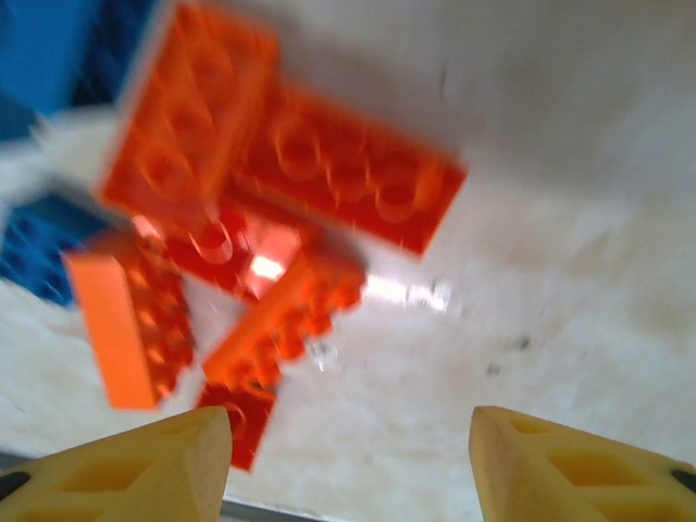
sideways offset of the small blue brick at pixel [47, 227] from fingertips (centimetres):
10.5 left
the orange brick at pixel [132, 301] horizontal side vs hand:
left
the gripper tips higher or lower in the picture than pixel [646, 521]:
higher
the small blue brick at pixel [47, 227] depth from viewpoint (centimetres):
14.7
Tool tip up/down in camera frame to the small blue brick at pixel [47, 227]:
up
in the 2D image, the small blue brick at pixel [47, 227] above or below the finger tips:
above
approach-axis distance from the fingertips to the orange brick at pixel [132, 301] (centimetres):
5.5
